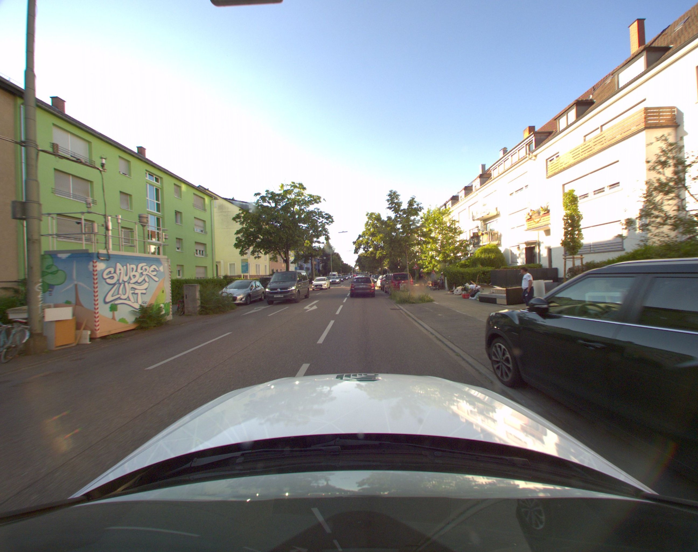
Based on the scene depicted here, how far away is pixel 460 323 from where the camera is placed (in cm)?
766

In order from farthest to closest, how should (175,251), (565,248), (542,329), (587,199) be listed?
1. (175,251)
2. (587,199)
3. (565,248)
4. (542,329)

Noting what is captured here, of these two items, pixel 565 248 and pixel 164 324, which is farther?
pixel 565 248

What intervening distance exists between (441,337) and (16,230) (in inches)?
878

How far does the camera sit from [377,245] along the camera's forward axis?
33852 millimetres

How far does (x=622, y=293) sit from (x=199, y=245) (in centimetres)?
3536

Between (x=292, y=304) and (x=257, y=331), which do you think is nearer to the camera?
(x=257, y=331)

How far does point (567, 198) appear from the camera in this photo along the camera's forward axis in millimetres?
12235

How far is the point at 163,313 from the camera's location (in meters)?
9.37

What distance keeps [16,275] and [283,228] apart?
16153 mm

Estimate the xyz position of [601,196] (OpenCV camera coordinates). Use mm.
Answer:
(13109, -4061, 13831)

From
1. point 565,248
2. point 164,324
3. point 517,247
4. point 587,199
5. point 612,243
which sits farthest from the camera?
point 517,247

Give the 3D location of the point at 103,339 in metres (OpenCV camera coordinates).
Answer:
(-6.96, 1.78, 7.27)

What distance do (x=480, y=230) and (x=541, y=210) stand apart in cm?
1162

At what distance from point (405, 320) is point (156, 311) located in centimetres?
837

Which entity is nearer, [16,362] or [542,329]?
[542,329]

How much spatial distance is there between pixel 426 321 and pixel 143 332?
900cm

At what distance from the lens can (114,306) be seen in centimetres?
762

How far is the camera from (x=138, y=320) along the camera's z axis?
832 cm

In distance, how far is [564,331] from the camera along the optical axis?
2.50 m

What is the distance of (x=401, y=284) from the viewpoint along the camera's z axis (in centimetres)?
1677

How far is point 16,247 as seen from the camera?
14.2m

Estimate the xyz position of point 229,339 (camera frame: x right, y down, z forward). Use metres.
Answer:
(-3.05, 1.58, 6.43)
